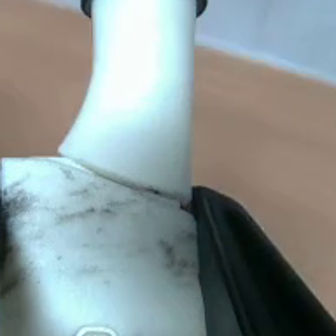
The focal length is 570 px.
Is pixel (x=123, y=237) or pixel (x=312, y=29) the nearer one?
Pixel (x=123, y=237).

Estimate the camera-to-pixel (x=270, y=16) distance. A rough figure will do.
718 mm.

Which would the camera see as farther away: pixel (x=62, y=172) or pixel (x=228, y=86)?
Pixel (x=228, y=86).

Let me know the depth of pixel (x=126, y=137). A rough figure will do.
132 mm.

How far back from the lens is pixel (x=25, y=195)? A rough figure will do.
126 mm.

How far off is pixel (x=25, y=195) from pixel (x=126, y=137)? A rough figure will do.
27 mm.

